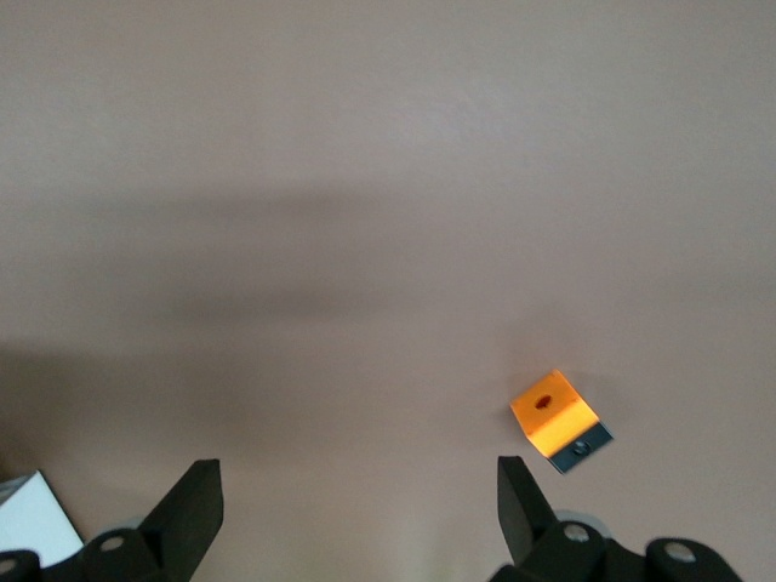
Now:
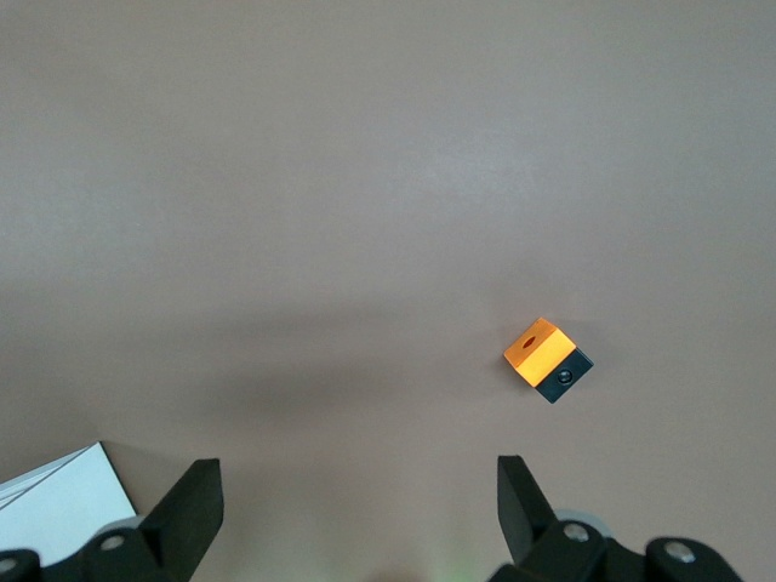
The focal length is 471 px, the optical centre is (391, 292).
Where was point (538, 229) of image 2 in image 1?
[568, 273]
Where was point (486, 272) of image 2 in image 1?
[503, 316]
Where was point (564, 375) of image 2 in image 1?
[580, 446]
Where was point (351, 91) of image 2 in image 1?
[361, 85]
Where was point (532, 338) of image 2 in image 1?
[547, 399]
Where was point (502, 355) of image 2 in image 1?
[509, 406]
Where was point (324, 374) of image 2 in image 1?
[306, 413]
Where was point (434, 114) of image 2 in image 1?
[463, 125]
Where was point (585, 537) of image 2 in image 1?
on the gripper
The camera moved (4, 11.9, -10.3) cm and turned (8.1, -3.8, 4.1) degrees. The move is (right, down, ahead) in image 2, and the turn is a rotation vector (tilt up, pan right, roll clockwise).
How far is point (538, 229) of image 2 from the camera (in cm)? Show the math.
In image 1: (568, 273)
Lens distortion: small
With the camera's turn undone = (568, 273) rotated by (-8.1, 3.8, -4.1) degrees = (606, 326)
Parallax in y = 326 - 229 = 97 px
Pixels from centre = 326 - 292 = 34 px
Depth = (focal length * move down - pixels from centre * move ahead) / parallax = (471 * 11.9 - 34 * (-10.3)) / 97 = (5604.9 - (-350.2)) / 97 = 5955.1 / 97 = 61.4 cm
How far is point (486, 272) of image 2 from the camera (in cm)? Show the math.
In image 1: (503, 316)
Lens distortion: small
With the camera's turn undone = (503, 316) rotated by (-8.1, 3.8, -4.1) degrees = (543, 375)
Parallax in y = 375 - 272 = 103 px
Pixels from centre = 375 - 292 = 83 px
Depth = (focal length * move down - pixels from centre * move ahead) / parallax = (471 * 11.9 - 83 * (-10.3)) / 103 = (5604.9 - (-854.9)) / 103 = 6459.8 / 103 = 62.7 cm
